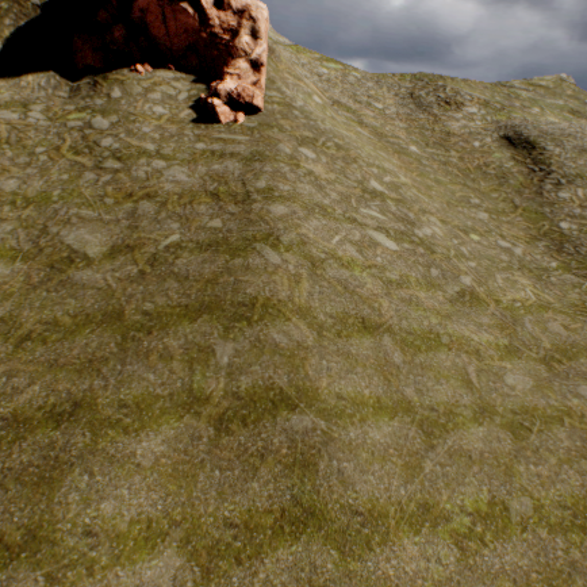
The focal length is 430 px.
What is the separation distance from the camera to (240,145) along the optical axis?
70.5 feet

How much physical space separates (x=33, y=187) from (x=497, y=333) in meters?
19.9

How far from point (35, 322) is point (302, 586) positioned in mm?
10983

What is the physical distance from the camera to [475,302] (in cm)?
1829

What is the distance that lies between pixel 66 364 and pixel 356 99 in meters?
32.4

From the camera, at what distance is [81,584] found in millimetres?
9688

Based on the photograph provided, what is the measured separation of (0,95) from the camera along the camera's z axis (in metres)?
22.5

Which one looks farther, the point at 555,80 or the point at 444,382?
the point at 555,80

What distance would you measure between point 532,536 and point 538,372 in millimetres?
6485

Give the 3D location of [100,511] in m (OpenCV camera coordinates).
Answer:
(-4.28, 4.93, 10.67)

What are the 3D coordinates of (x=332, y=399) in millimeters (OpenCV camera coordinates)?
(1203, 3103, 12842)

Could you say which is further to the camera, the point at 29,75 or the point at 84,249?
the point at 29,75

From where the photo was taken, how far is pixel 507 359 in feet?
52.0

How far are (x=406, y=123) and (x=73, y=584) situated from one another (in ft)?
117

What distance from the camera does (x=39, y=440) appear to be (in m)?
12.0

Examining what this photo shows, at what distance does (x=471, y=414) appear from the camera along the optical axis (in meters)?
13.5

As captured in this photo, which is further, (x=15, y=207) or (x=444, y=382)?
(x=15, y=207)

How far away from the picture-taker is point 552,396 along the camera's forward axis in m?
14.6

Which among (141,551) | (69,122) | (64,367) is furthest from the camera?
(69,122)

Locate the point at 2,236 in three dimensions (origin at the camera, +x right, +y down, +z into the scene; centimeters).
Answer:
(-1048, -215, 1714)

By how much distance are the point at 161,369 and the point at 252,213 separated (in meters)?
7.45

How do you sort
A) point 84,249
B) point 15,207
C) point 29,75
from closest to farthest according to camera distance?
point 84,249, point 15,207, point 29,75

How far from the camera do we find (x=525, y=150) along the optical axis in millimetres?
31986
